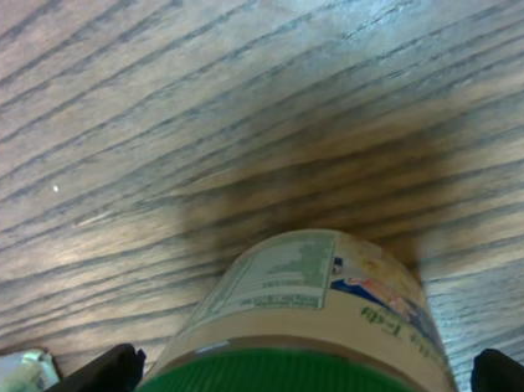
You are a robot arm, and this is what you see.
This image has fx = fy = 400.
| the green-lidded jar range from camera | 60 millimetres. |
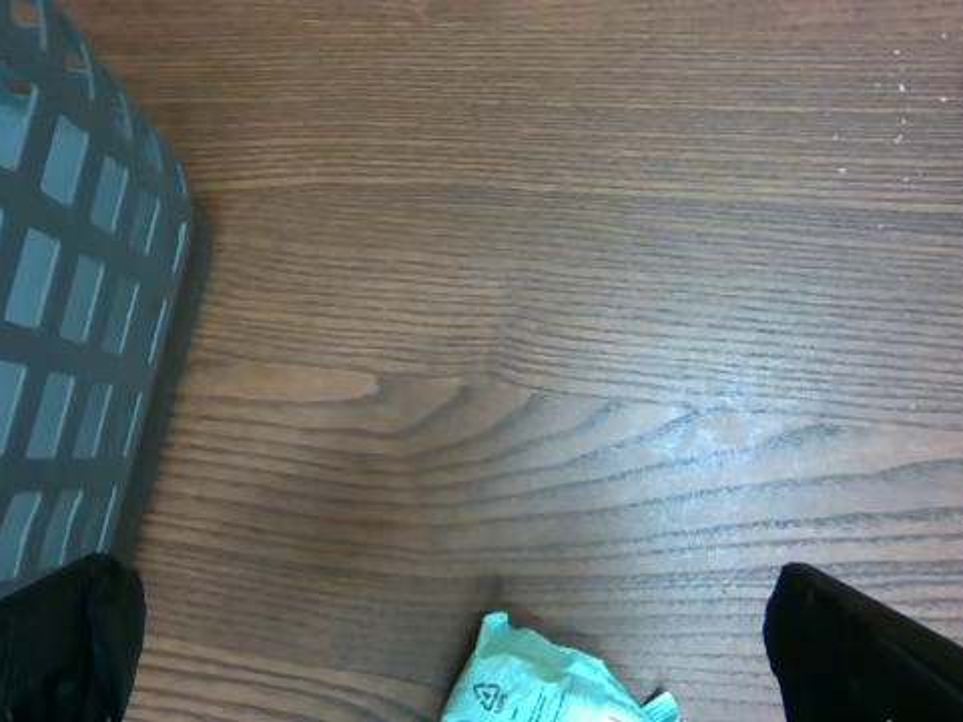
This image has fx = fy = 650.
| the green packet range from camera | 232 millimetres. |
